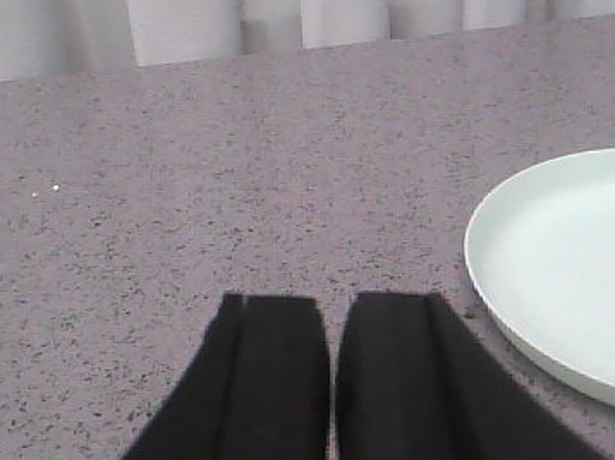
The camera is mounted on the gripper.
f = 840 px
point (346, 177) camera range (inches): 19.1
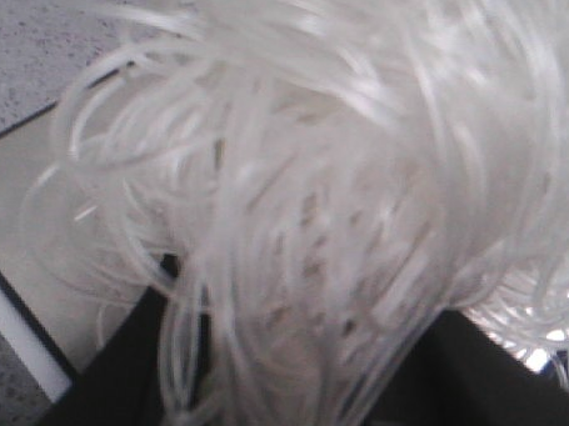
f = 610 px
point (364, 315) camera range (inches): 3.7
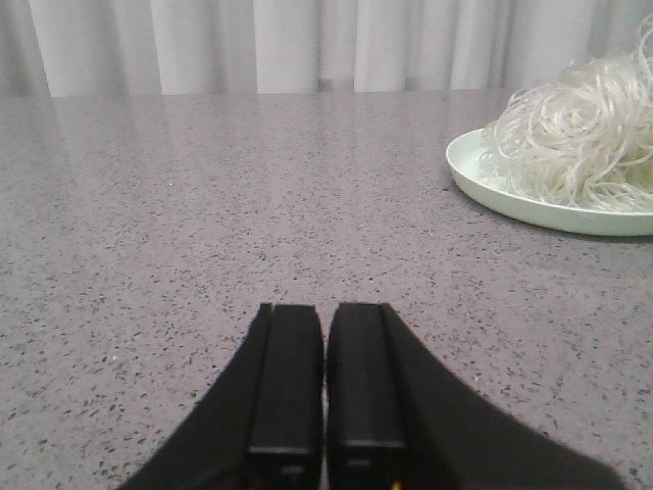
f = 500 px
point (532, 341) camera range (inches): 8.7
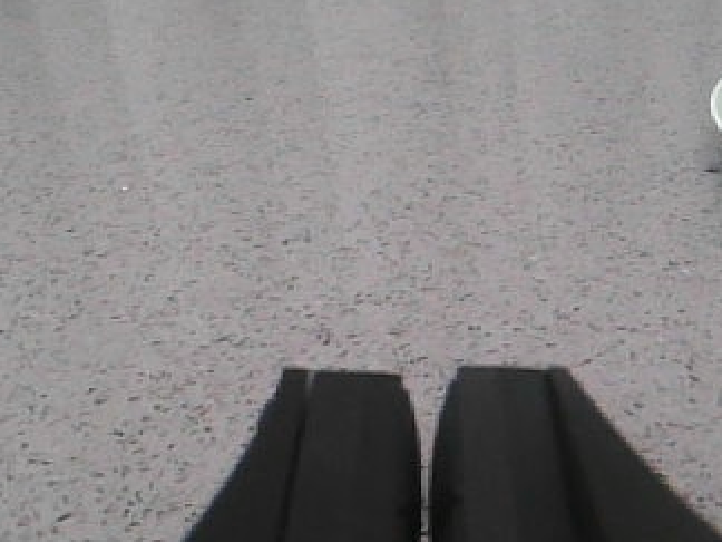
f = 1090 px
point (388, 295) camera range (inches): 12.5
